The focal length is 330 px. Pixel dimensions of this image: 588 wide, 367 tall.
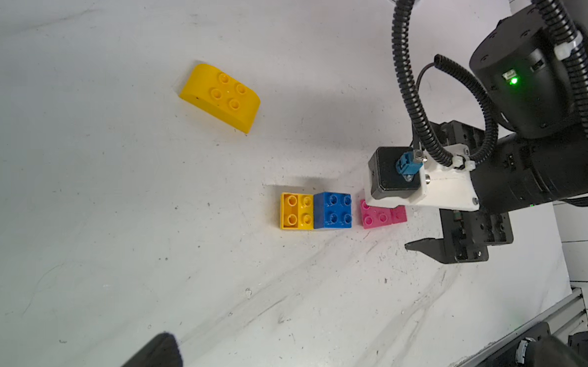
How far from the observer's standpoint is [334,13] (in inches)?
16.29

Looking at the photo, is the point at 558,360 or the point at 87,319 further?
the point at 87,319

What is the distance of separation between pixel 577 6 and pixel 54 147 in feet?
1.090

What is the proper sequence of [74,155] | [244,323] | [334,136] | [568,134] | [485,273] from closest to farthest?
[568,134] < [74,155] < [244,323] < [334,136] < [485,273]

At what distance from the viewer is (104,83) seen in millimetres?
281

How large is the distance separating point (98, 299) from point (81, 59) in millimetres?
161

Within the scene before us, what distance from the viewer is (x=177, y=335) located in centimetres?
27.8

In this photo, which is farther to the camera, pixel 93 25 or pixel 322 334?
pixel 322 334

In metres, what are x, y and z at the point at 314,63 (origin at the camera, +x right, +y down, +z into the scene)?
(0.027, -0.131, 0.383)

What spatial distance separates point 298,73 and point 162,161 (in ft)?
0.542

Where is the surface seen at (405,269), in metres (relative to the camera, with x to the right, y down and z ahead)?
(0.140, 0.099, 0.399)

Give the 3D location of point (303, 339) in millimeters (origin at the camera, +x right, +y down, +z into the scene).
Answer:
(13, 135, 323)

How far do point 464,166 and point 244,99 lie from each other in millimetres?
198

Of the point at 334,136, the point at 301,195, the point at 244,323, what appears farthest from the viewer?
the point at 334,136

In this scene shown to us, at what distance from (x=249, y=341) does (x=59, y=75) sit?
0.772 ft

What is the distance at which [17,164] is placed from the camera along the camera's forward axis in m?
0.252

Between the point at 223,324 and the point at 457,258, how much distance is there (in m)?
0.198

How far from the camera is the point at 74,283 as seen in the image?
25.6cm

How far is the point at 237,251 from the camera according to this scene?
307 mm

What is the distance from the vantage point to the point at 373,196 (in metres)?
0.241

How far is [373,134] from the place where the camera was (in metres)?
0.411

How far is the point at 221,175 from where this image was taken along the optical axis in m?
0.312

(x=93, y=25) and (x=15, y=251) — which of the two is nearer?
(x=15, y=251)
